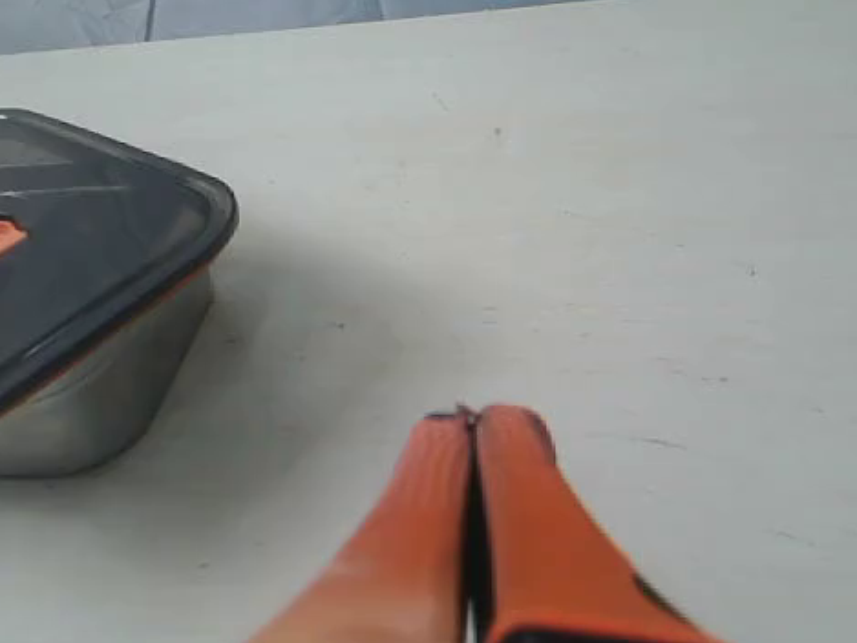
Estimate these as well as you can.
How much lateral travel brings the tool tip in line with the lid at pixel 46,229? Measure in inches.
6.7 in to the left
how far do I still have to push forward to be even with the lid at pixel 46,229
Measure in inches.
9.4 in
